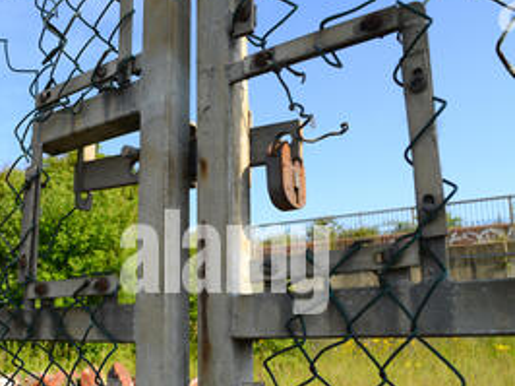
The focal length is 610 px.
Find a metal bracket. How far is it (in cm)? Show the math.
Position in the image: (72, 288)
Endpoints: (26, 293), (119, 282)
Size in the image = √((119 − 26)² + (293 − 282)²) = 94 px
True size ≈ 13.1 cm
Depth = focal length × true size ÷ size in the image = 610 × 13.1 ÷ 94 = 85.0 cm
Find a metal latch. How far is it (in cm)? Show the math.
Position in the image: (285, 173)
Endpoints: (281, 134), (289, 208)
Size in the image = √((289 − 281)² + (208 − 134)²) = 74 px
True size ≈ 8.6 cm
Depth = focal length × true size ÷ size in the image = 610 × 8.6 ÷ 74 = 70.9 cm
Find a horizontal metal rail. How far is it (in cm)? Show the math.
Position in the image: (320, 43)
Endpoints: (229, 74), (421, 8)
Size in the image = √((421 − 229)² + (74 − 8)²) = 203 px
True size ≈ 22.9 cm
Depth = focal length × true size ÷ size in the image = 610 × 22.9 ÷ 203 = 68.8 cm
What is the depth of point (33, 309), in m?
0.928
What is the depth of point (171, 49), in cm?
78.7
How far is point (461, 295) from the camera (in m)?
0.598
